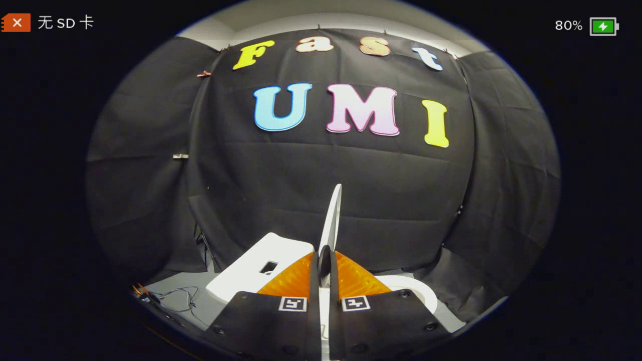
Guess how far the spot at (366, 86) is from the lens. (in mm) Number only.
703
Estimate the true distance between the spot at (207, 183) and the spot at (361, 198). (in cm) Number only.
101.4
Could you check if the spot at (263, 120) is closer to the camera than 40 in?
Yes.
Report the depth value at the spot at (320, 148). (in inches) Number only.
32.1
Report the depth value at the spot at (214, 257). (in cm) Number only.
94.6
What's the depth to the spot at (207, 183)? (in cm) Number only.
89.7
